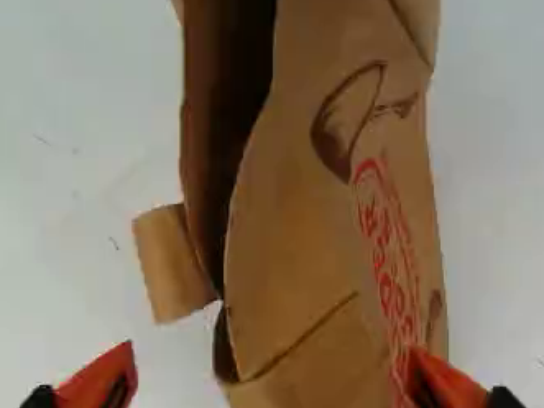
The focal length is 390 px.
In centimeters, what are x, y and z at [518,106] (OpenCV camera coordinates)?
(20.5, -7.9, 34.8)

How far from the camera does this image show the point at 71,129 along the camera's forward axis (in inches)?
14.72

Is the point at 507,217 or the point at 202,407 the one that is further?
the point at 202,407

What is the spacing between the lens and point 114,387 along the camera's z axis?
145mm

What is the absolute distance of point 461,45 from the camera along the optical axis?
1.140 feet

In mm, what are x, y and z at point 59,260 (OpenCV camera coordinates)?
(-211, 57, 387)

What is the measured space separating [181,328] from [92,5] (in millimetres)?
295

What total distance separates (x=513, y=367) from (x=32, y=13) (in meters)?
0.546

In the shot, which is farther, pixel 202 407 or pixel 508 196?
pixel 202 407

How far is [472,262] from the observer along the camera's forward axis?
0.360 m

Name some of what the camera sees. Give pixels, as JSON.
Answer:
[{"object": "brown paper bag", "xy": [314, 255]}]

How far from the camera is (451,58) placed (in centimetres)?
34.9

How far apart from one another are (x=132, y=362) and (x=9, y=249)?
0.976ft

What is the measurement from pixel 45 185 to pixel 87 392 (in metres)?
0.299

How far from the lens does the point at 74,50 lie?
36.7 cm

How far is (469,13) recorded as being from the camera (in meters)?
0.345

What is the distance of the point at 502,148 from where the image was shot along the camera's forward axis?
0.351 m
